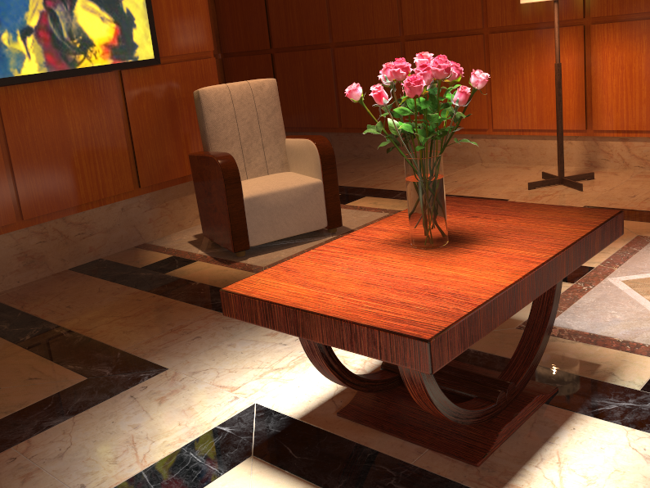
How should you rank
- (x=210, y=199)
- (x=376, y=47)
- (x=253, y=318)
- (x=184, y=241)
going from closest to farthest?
(x=253, y=318) < (x=210, y=199) < (x=184, y=241) < (x=376, y=47)

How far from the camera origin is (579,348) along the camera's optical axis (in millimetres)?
2706

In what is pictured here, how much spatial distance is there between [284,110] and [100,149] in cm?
323

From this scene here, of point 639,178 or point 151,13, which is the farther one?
point 639,178

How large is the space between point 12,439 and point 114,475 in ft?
1.65

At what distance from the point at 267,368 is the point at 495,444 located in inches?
38.2

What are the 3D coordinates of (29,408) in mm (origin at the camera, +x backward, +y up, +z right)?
(-2674, -605, -1091)

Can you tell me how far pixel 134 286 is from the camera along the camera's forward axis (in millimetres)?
3891

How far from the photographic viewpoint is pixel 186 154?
4857mm

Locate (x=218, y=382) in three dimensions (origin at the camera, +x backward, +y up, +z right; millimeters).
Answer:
(-2722, -516, -397)

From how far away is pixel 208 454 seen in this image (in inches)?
89.2

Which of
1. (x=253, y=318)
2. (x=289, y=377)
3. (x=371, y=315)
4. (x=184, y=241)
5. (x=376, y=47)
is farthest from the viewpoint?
(x=376, y=47)

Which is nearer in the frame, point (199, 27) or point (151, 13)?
point (151, 13)

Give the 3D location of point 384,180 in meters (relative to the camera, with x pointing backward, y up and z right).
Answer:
(-5.81, 0.51, 0.48)

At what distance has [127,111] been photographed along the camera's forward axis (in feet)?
14.8

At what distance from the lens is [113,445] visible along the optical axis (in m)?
2.37

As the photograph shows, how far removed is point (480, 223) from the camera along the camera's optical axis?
2.47m

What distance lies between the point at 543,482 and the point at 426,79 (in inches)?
44.8

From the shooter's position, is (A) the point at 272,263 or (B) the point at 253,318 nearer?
(B) the point at 253,318

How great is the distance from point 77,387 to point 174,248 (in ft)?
5.97

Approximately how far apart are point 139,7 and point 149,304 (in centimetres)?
193

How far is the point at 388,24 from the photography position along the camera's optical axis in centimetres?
622

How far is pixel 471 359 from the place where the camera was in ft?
8.88
